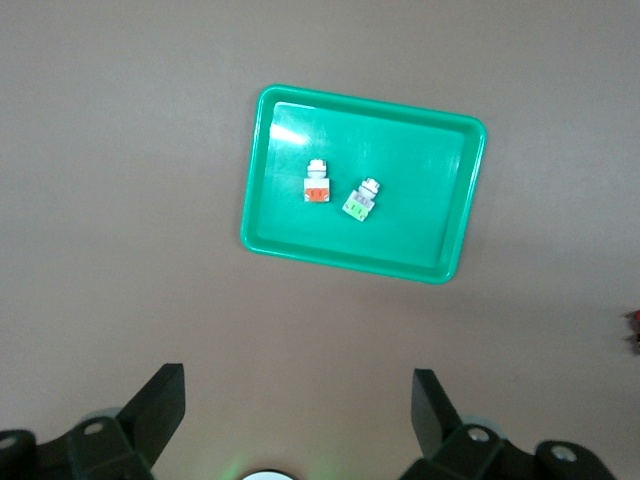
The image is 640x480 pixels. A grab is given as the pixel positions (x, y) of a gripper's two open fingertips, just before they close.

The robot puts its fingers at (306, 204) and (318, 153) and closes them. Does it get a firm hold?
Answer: Yes

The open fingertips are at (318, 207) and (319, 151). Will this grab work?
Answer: Yes

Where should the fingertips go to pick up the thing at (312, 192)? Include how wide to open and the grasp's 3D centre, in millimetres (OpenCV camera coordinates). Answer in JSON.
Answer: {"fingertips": [[299, 179], [335, 179]], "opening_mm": 55, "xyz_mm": [-9, -99, 596]}

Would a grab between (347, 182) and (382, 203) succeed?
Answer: Yes

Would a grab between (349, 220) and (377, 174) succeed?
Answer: Yes

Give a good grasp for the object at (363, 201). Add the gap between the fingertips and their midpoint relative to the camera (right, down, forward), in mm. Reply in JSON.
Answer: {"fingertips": [[346, 187], [377, 206]], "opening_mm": 57, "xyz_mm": [60, -72, 598]}

